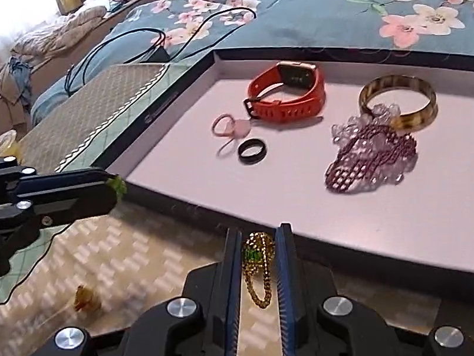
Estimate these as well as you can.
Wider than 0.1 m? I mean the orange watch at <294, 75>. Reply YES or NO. NO
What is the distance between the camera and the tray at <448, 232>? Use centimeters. Roughly 17.7 cm
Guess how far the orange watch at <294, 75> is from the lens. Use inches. Roughly 12.5 in
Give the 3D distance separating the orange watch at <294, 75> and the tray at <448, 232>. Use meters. Roughly 0.193 m
